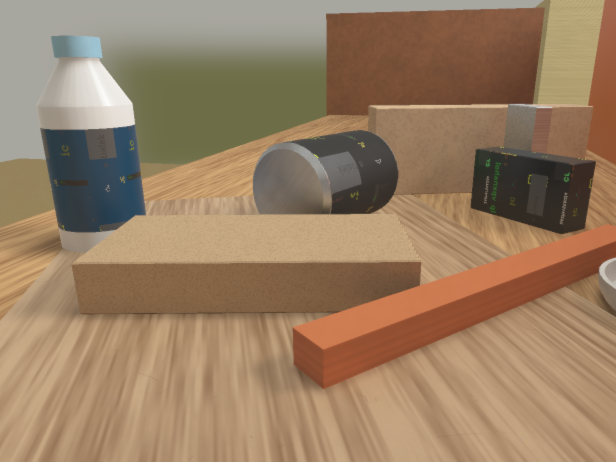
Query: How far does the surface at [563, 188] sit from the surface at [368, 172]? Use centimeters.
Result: 15.2 cm.
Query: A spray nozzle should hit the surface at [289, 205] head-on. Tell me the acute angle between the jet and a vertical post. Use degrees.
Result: 90 degrees.
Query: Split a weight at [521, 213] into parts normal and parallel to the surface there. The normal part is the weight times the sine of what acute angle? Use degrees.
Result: 0 degrees.
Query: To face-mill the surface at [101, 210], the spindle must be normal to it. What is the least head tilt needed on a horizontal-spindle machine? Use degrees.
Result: 0 degrees.
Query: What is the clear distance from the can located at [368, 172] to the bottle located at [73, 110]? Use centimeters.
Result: 8.2 cm.
